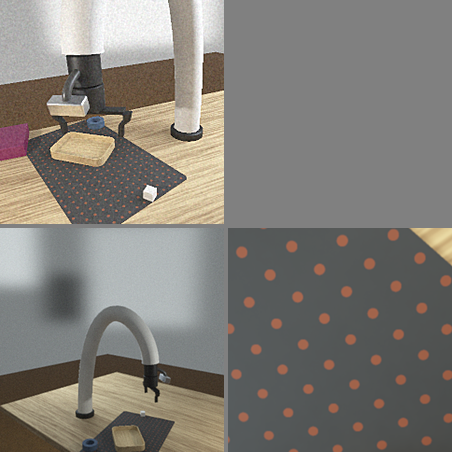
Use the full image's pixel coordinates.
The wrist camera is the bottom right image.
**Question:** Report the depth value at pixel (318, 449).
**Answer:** About 21.9 centimeters.

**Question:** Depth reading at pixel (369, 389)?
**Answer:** About 21.3 centimeters.

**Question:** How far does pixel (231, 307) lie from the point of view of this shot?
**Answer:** About 19.7 centimeters.

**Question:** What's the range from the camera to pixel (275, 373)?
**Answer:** About 20.7 centimeters.

